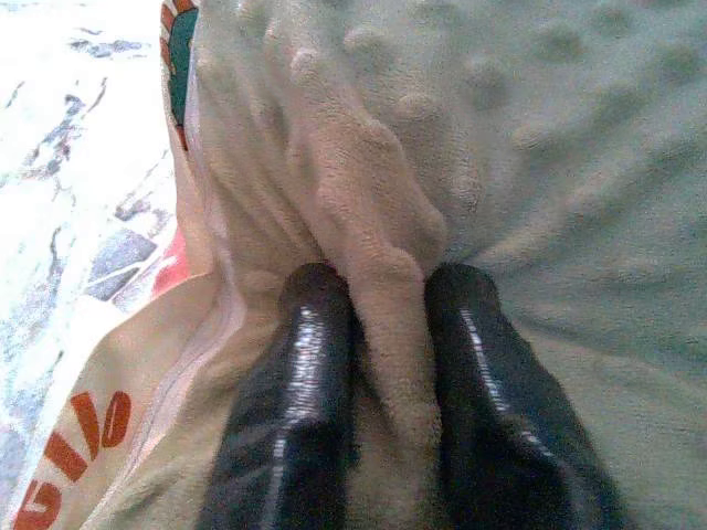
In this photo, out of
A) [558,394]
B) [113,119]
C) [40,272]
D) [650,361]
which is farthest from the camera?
[113,119]

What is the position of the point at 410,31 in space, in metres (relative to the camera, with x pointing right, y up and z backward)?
(0.010, 0.046, -0.090)

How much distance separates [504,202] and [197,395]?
0.243 feet

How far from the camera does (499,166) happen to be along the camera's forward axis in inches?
3.58

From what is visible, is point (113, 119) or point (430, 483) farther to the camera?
point (113, 119)

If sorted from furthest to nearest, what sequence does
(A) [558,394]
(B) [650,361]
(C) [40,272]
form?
1. (C) [40,272]
2. (B) [650,361]
3. (A) [558,394]

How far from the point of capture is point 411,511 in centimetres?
6.5

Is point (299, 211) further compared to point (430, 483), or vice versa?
point (299, 211)

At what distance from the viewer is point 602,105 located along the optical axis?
90 mm

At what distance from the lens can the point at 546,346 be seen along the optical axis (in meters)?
0.092

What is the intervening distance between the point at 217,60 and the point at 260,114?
0.018 m

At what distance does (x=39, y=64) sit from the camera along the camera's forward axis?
83.9 centimetres

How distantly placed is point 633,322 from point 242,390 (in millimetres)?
75

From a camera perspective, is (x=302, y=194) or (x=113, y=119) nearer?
(x=302, y=194)

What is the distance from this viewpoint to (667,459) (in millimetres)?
73

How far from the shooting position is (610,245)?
0.092 m

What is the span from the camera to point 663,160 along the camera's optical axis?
0.288ft

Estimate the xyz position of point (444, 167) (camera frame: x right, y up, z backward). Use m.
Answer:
(0.016, 0.019, -0.089)

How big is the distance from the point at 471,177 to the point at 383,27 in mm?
34

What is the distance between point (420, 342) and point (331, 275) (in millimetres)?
19

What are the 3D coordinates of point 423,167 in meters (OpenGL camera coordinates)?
(0.012, 0.019, -0.088)

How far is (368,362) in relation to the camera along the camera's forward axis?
0.230 ft

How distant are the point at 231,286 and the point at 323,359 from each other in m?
0.061
